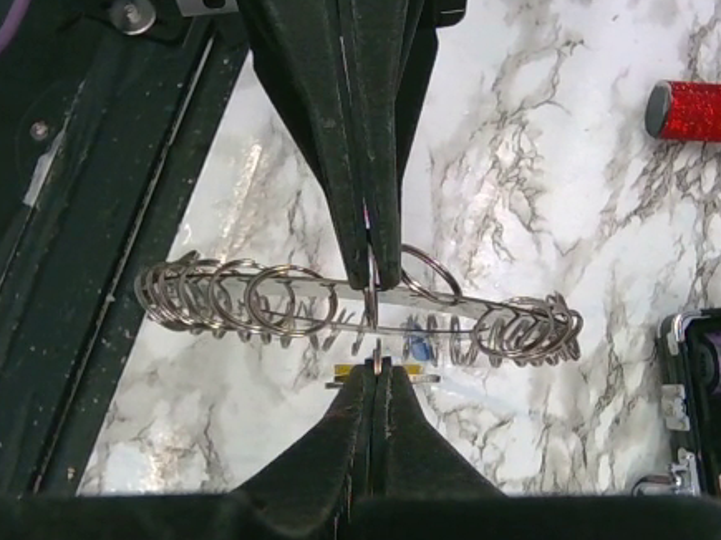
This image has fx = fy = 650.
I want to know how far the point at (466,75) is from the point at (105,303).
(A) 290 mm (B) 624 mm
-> (A)
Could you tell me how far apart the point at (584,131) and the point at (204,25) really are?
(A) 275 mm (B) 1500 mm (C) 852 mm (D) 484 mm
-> (A)
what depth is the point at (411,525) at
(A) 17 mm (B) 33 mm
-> (B)
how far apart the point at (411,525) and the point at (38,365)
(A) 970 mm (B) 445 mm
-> (B)
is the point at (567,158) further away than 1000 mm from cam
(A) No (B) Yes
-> (A)
